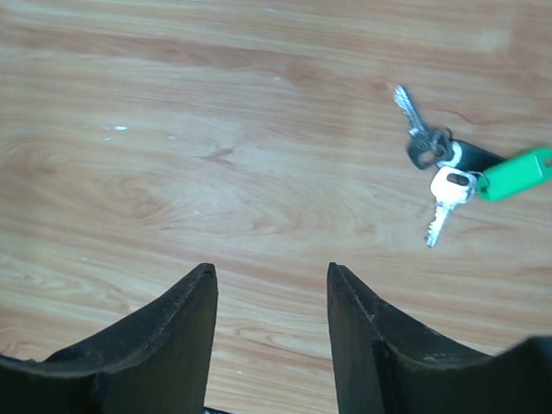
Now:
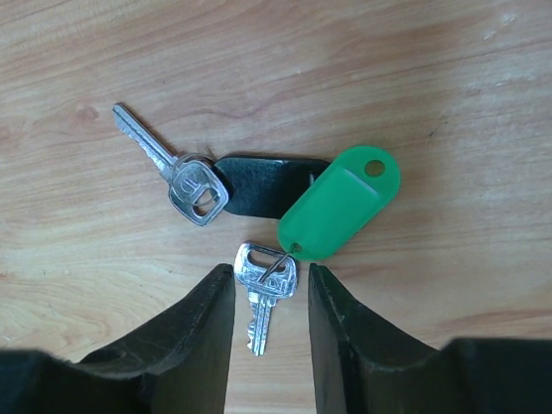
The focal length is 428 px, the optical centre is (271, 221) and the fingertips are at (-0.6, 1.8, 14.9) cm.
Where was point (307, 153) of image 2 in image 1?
[500, 153]
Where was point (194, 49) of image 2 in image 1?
[467, 80]
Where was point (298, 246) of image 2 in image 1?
[484, 189]
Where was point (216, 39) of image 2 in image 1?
[483, 80]
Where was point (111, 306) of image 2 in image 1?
[313, 208]
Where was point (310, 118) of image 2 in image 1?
[511, 137]
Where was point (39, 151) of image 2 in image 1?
[328, 94]
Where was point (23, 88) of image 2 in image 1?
[344, 56]
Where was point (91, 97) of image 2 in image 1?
[388, 79]
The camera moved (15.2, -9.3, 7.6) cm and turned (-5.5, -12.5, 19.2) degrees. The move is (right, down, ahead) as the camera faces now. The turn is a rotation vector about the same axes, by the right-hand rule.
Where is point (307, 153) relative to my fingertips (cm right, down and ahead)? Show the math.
In image 1: (500, 153)
Lens distortion: small
With the camera's turn undone = (500, 153) rotated by (5.5, 12.5, -19.2) degrees = (595, -7)
Disparity in x = 595 - 307 = 288 px
Pixels from centre = 595 - 271 = 324 px
Depth = (focal length * move right - pixels from centre * move ahead) / disparity = (428 * 15.2 - 324 * 7.6) / 288 = (6505.6 - 2462.4) / 288 = 4043.2 / 288 = 14.0 cm
Right of the camera = (x - centre x) * depth / focal length = (307 - 271) * 14.0 / 428 = 1.2 cm
Down from the camera = (y - centre y) * depth / focal length = (153 - 221) * 14.0 / 428 = -2.2 cm
From the fingertips = (right, down, depth) - fingertips = (1.2, -2.2, 14.0) - (-0.6, 1.8, 14.9) = (1.8, -4.0, -0.9) cm
Between the fingers? no
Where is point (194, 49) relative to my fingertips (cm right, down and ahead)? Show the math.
In image 1: (467, 80)
Lens distortion: small
With the camera's turn undone = (467, 80) rotated by (5.5, 12.5, -19.2) degrees = (527, -73)
Disparity in x = 527 - 194 = 333 px
Pixels from centre = 527 - 271 = 256 px
Depth = (focal length * move right - pixels from centre * move ahead) / disparity = (428 * 15.2 - 256 * 7.6) / 333 = (6505.6 - 1945.6) / 333 = 4560 / 333 = 13.7 cm
Right of the camera = (x - centre x) * depth / focal length = (194 - 271) * 13.7 / 428 = -2.5 cm
Down from the camera = (y - centre y) * depth / focal length = (49 - 221) * 13.7 / 428 = -5.5 cm
From the fingertips = (right, down, depth) - fingertips = (-2.5, -5.5, 13.7) - (-0.6, 1.8, 14.9) = (-1.9, -7.3, -1.2) cm
Between the fingers? no
